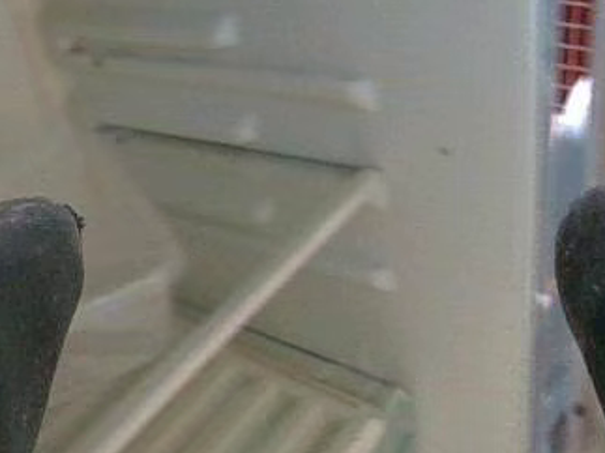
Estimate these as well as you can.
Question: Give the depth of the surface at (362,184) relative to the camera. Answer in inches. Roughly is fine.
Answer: ~17in

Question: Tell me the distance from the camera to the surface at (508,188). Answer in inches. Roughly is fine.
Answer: ~15in

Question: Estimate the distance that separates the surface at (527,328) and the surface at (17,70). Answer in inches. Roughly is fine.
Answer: ~14in

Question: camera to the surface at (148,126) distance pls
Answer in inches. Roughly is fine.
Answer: ~20in

